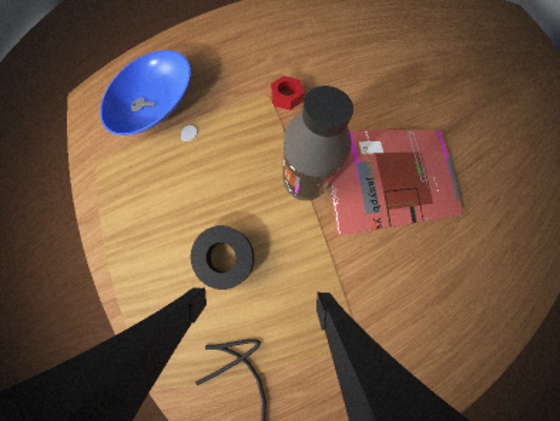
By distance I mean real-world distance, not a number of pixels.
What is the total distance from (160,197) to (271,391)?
10.68 inches

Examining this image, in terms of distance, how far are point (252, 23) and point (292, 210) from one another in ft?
1.08

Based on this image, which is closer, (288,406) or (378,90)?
(288,406)

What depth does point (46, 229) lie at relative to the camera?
96.9 cm

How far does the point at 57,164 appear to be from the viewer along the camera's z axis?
3.402 ft

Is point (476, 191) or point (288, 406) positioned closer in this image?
point (288, 406)

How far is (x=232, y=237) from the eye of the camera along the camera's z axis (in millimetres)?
245

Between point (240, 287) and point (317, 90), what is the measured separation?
20.9 cm

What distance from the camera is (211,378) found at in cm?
23.4

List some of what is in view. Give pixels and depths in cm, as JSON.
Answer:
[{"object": "nut", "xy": [289, 86], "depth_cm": 28.9}, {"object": "book", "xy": [393, 180], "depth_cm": 26.3}, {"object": "bowl", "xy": [146, 84], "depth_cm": 29.9}, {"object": "coin", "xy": [188, 133], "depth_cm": 28.4}, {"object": "bottle", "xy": [315, 146], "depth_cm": 15.2}]

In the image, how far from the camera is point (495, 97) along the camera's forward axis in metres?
0.31

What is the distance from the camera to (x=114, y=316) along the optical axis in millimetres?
247

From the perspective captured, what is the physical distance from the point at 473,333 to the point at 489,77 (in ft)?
1.62

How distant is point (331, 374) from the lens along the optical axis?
0.775 ft

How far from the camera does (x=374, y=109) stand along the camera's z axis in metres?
0.29

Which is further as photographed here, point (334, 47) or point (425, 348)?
point (334, 47)

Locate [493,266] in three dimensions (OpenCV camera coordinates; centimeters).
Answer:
(31.8, 8.5, 25.4)

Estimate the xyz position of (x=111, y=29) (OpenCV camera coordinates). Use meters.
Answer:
(-1.402, -1.477, 1.246)
